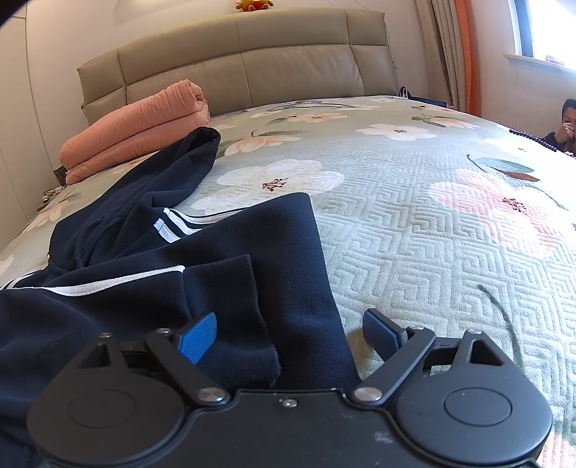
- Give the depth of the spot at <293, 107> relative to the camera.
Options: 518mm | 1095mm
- 1095mm
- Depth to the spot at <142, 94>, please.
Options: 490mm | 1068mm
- 1068mm
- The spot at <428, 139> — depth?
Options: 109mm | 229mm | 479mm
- 479mm
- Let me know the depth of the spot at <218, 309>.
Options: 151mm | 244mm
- 151mm
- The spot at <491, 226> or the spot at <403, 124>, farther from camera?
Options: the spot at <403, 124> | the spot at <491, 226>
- the spot at <403, 124>
